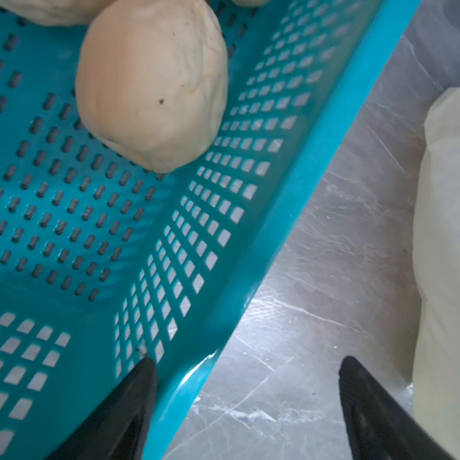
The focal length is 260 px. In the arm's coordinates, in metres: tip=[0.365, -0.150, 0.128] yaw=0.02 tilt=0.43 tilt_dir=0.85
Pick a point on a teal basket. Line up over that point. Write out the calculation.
Teal basket: pixel (70, 262)
Going straight down, the gripper lands at: (208, 272)
Offset right in the image ≈ -0.092 m
Offset up in the image ≈ 0.015 m
Image right, in the arm's axes = (cos(yaw), sin(yaw)) = (cos(0.02), sin(0.02)) = (1.000, 0.020)
Image up, in the arm's axes = (-sin(yaw), cos(yaw)) = (-0.020, 1.000)
Move = offset right × image right + offset up × image up = -0.092 × (1.000, 0.020) + 0.015 × (-0.020, 1.000) = (-0.092, 0.013) m
Goal = tip + move = (0.365, -0.150) + (-0.092, 0.013) = (0.273, -0.137) m
Distance to move = √((-0.092)² + 0.013²) = 0.093 m
Already lined up (within 0.02 m)? 0.093 ≥ 0.02, so no
